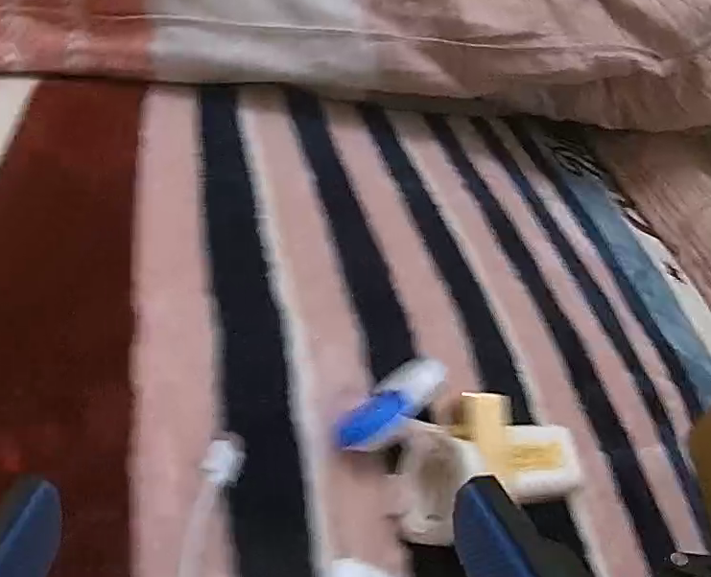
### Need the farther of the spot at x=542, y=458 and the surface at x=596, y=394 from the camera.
the surface at x=596, y=394

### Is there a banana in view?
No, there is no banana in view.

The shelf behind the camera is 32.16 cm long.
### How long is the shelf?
The shelf is 32.16 cm long.

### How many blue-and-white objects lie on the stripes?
There is one blue-and-white object on the stripes.

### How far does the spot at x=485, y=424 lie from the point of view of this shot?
21.4 centimetres

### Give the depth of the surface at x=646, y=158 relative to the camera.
60.5 centimetres

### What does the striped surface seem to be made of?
Soft fabric

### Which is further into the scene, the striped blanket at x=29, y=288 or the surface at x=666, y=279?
the surface at x=666, y=279

